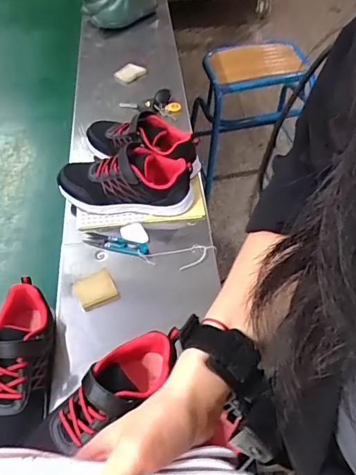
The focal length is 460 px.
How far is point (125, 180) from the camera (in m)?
0.705
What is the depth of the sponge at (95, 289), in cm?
67.6
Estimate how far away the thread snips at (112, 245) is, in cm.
72.9
